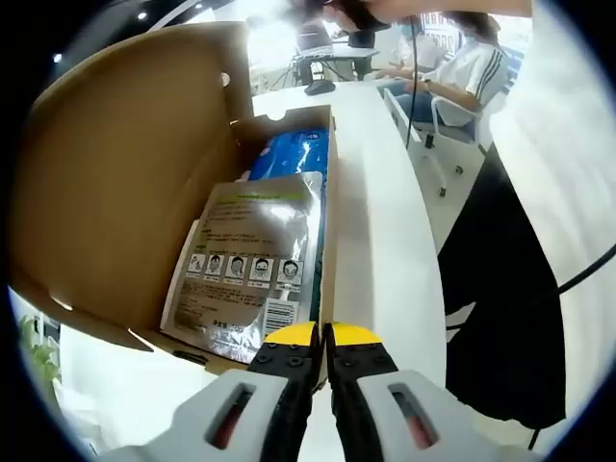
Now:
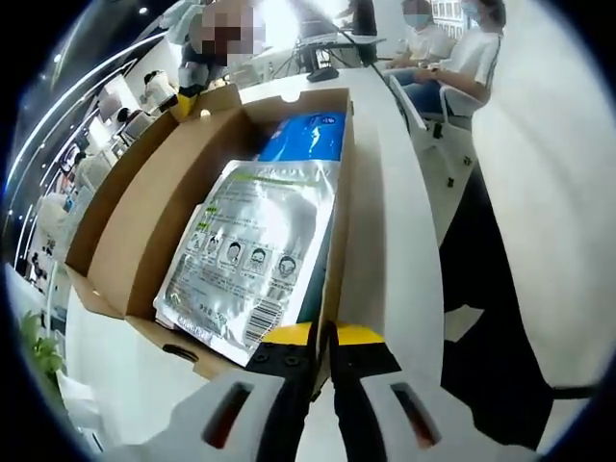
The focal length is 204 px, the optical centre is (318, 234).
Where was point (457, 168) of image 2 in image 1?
[449, 178]
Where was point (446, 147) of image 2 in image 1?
[437, 157]
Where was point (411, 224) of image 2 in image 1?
[410, 233]
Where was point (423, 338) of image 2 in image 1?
[426, 337]
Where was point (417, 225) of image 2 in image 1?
[416, 233]
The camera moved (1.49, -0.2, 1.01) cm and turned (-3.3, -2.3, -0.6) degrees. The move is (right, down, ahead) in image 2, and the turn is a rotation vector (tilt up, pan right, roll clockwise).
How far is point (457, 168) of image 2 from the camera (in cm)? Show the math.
In image 1: (449, 178)
Lens distortion: too large to triangulate
Depth by eye ≈ 121.0 cm
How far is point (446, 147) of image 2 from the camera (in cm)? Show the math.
In image 1: (437, 157)
Lens distortion: too large to triangulate
Depth by eye ≈ 133.3 cm
